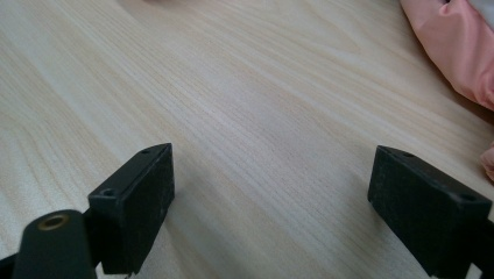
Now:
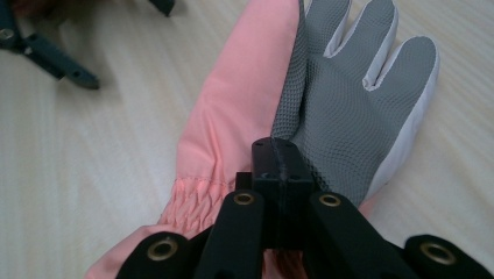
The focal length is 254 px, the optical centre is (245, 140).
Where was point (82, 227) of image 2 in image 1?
out of view
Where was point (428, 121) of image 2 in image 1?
out of view
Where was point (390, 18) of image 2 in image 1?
out of view
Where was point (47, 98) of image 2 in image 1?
out of view
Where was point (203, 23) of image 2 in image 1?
out of view
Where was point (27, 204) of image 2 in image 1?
out of view
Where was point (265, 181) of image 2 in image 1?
on the gripper
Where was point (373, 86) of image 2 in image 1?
out of view
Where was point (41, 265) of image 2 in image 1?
out of view
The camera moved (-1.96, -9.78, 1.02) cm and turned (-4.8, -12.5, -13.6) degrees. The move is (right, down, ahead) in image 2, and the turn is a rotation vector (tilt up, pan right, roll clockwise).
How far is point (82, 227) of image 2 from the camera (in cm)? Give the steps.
Same point in image 1: out of view, so can't triangulate
Depth by eye: about 13.7 cm
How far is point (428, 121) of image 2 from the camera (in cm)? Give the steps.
Same point in image 1: out of view, so can't triangulate
Depth by eye: about 14.0 cm
